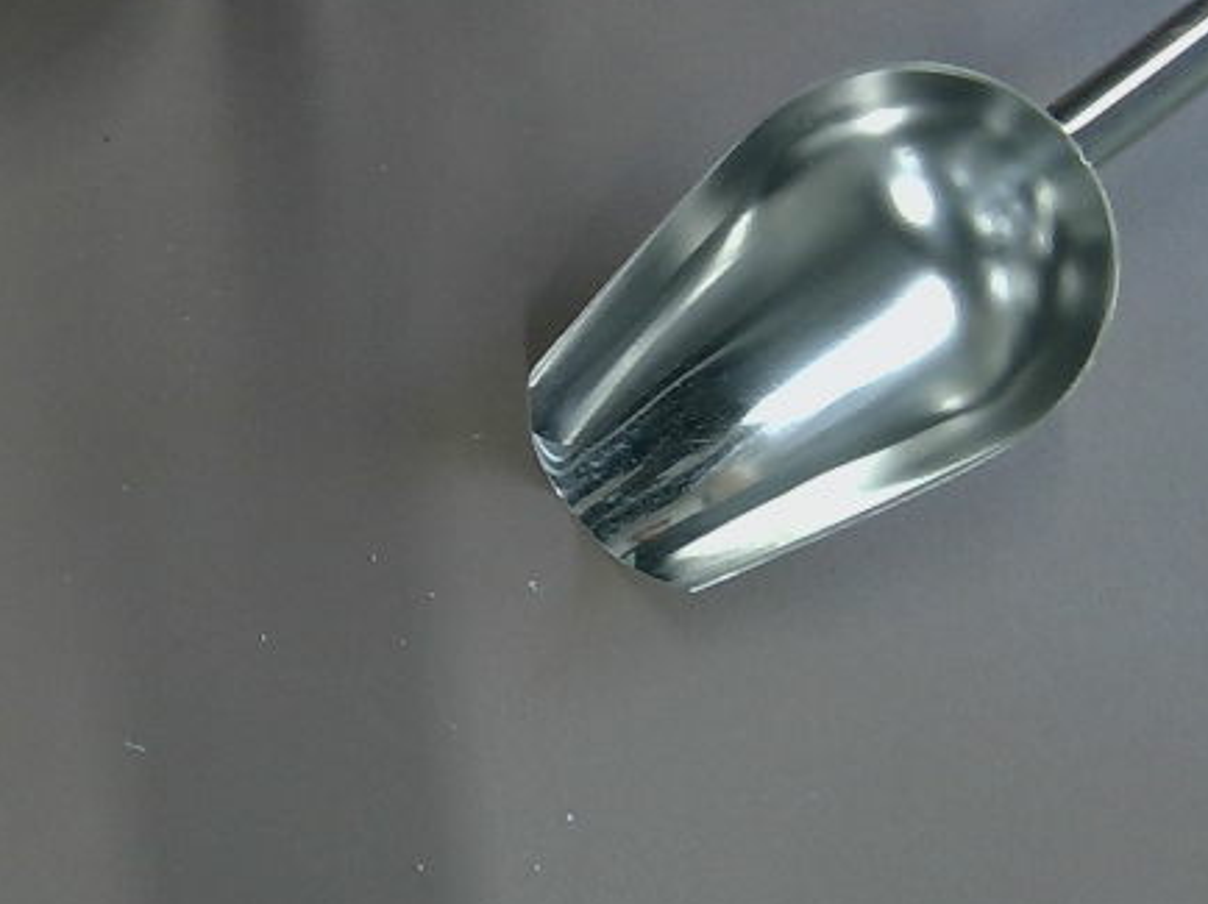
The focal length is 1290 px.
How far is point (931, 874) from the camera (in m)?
0.340
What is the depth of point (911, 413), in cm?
31.5
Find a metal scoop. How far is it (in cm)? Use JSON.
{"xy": [841, 321], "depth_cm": 32.1}
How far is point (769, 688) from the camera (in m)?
0.343
